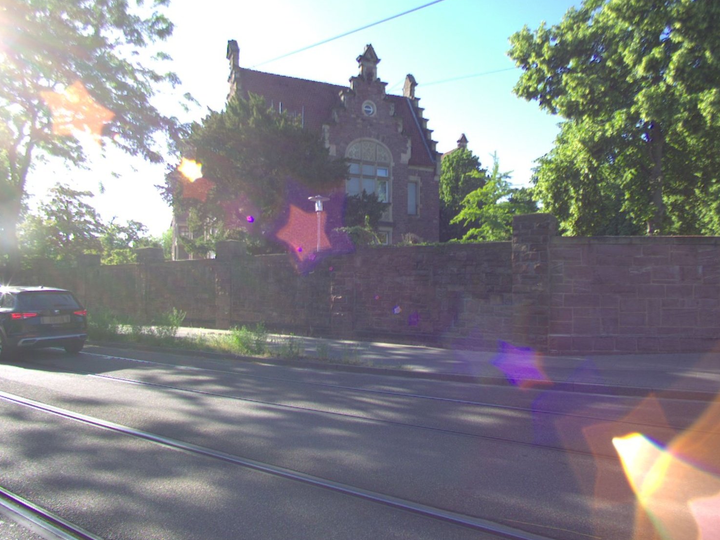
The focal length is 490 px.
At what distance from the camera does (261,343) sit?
34.0 ft

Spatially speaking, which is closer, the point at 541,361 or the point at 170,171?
the point at 541,361

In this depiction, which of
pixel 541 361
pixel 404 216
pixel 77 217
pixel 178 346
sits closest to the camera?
pixel 541 361

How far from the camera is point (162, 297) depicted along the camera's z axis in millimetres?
17462

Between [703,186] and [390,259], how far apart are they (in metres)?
13.2

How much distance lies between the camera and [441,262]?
36.3ft

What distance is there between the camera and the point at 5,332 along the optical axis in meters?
10.2

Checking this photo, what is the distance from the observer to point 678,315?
9614 millimetres

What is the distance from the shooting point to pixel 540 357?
9.40m

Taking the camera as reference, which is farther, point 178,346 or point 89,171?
point 89,171

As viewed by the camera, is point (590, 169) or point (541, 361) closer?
point (541, 361)

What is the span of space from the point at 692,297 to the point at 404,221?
85.5 ft

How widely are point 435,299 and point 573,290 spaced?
2885 millimetres

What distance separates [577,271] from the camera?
9607 mm

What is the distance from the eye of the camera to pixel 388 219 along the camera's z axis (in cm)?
3465

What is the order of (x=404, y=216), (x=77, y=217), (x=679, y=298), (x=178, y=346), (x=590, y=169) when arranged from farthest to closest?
(x=77, y=217) → (x=404, y=216) → (x=590, y=169) → (x=178, y=346) → (x=679, y=298)

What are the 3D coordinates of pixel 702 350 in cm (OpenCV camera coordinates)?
(651, 150, 941)

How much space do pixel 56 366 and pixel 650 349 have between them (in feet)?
38.9

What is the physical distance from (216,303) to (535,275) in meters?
9.90

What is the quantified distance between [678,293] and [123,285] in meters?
18.1

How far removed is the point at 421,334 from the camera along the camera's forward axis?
11270 mm

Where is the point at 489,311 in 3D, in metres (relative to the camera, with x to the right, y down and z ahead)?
(2.75, 0.86, 10.38)

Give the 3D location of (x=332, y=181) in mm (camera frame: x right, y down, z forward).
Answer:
(-1103, -3398, 19343)
